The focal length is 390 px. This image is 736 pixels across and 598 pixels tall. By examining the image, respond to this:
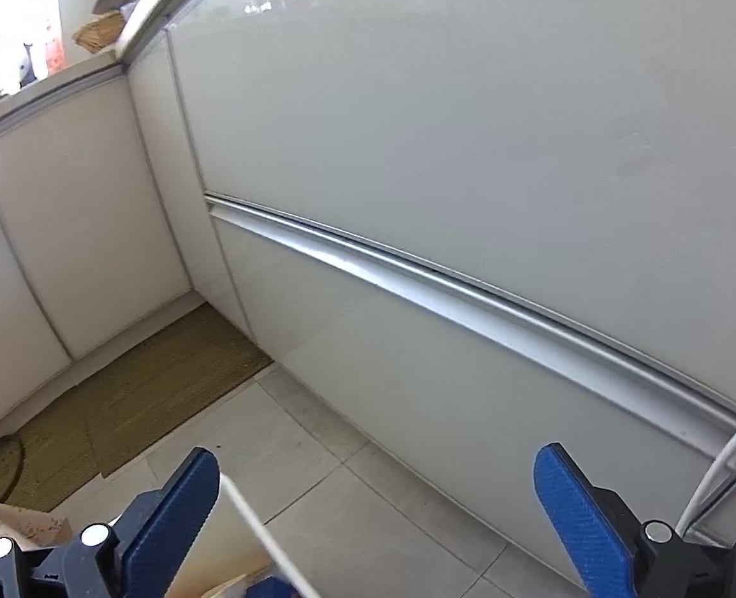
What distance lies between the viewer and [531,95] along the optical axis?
17.0cm

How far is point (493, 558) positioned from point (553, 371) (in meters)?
0.381

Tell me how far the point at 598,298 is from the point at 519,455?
0.579 feet

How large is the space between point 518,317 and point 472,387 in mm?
97

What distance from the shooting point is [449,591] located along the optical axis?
1.360 feet

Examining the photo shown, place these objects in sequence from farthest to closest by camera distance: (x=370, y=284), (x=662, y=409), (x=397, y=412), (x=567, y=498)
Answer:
(x=397, y=412)
(x=370, y=284)
(x=662, y=409)
(x=567, y=498)

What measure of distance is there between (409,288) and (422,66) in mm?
174

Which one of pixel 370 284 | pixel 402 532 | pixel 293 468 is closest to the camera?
pixel 370 284

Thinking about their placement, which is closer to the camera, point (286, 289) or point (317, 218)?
point (317, 218)

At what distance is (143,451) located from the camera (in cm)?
68.3

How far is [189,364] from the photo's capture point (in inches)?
35.24

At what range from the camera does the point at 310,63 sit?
0.277 meters

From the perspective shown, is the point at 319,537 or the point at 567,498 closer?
the point at 567,498

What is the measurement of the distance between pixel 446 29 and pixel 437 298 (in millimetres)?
194

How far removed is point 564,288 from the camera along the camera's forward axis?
0.208 m

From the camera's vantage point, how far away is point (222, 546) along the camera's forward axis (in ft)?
1.172

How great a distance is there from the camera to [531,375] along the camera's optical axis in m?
0.255

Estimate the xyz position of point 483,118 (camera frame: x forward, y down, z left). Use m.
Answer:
(0.198, -0.103, -0.063)

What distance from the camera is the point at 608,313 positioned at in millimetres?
190

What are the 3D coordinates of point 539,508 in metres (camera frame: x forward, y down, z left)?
(0.312, 0.197, -0.165)

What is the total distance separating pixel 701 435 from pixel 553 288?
0.432 ft

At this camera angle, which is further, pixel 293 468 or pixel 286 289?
pixel 293 468

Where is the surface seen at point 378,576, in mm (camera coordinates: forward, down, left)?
(450, 384, -13)
